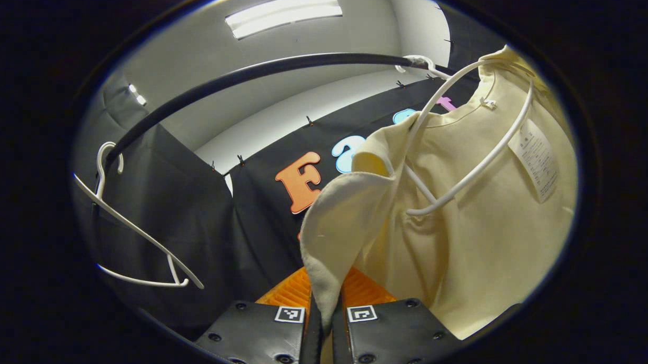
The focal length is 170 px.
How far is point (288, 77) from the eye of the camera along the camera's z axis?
1.304 metres

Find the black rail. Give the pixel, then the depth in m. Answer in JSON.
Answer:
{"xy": [262, 71], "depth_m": 0.112}

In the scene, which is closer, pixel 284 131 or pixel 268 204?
pixel 268 204

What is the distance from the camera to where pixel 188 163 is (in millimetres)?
700

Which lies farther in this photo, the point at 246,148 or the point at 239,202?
the point at 246,148

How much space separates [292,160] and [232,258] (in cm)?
71.2

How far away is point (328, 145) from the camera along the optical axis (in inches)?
36.12

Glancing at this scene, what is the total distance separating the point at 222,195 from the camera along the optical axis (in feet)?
3.117

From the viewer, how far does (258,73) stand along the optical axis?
113mm

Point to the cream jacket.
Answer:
(478, 218)

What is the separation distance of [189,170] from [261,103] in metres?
1.085

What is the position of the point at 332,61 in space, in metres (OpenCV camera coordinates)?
(0.009, -0.140, 0.130)

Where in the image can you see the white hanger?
(481, 167)

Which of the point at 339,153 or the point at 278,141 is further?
the point at 278,141

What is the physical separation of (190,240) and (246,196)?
0.496m

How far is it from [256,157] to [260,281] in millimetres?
874

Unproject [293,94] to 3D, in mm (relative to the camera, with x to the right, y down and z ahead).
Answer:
(-315, -1034, 1526)

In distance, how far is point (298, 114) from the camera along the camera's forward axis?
1.370 metres

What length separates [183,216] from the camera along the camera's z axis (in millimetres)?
532

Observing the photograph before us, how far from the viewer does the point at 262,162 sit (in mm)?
1042
